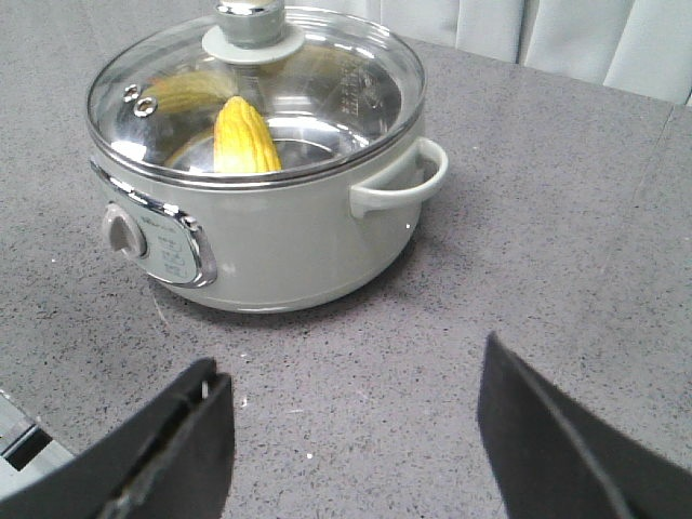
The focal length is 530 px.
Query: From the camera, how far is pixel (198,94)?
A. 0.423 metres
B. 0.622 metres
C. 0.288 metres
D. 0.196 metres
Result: A
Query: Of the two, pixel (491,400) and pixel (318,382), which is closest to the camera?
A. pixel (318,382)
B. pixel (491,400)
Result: B
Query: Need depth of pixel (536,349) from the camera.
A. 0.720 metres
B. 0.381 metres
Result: B
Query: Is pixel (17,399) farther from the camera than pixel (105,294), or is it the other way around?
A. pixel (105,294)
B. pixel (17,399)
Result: A
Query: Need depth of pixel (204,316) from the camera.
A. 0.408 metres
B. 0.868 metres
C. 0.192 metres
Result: A
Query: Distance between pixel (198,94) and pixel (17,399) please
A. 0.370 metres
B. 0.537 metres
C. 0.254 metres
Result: C
